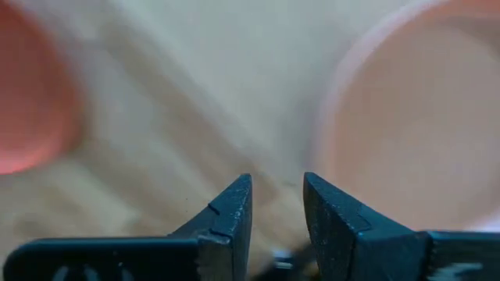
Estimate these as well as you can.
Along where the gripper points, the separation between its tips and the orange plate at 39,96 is 205mm.
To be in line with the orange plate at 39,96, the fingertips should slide 271mm left.
